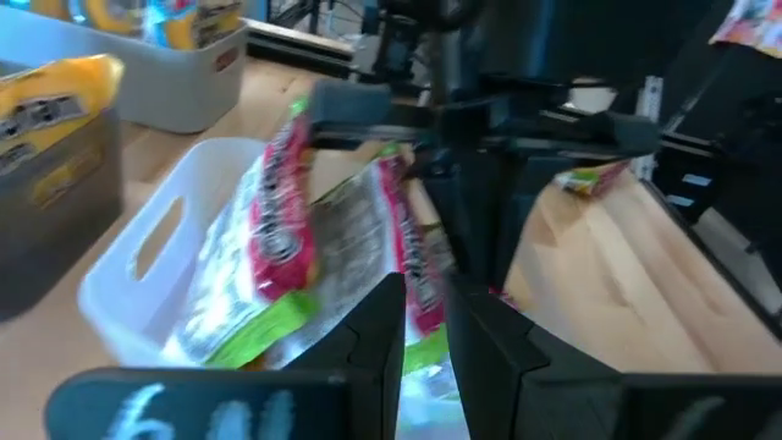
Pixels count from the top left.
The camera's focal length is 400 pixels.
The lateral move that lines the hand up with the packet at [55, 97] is 18 cm left.
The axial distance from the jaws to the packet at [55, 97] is 11 cm.
